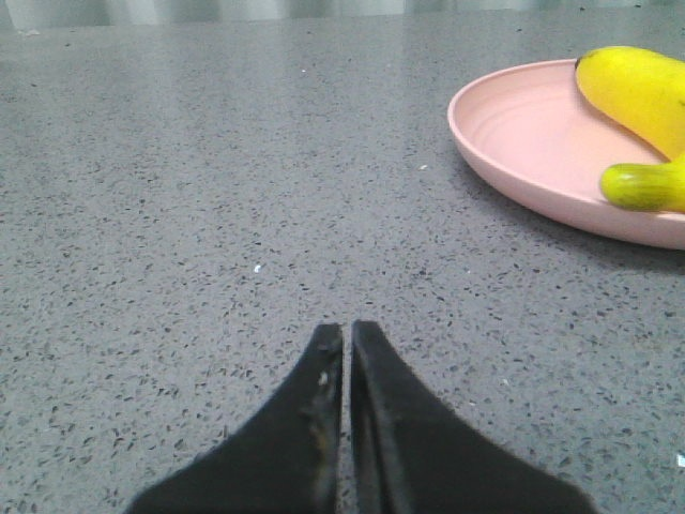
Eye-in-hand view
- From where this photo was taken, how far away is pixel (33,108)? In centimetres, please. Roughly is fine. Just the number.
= 40
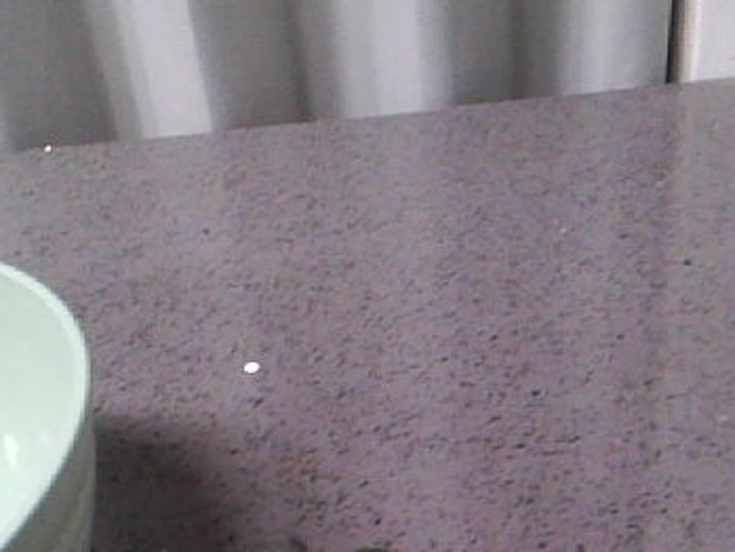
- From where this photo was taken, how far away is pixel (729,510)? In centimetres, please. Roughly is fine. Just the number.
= 32
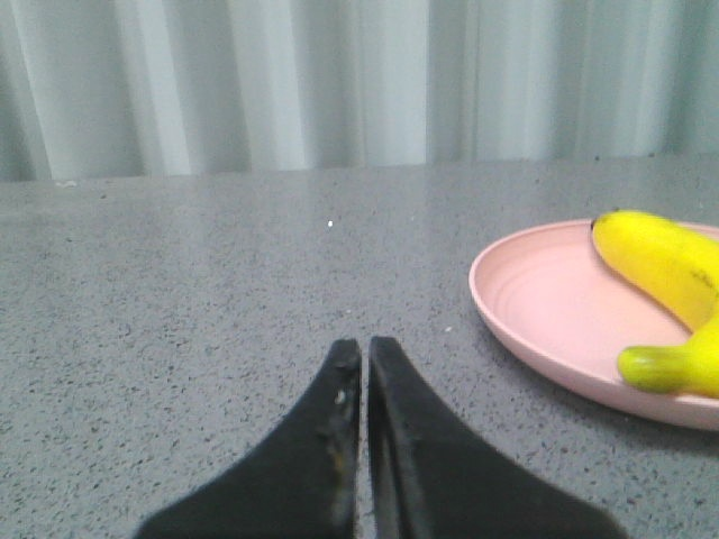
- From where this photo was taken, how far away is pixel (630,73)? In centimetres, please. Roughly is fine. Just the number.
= 64
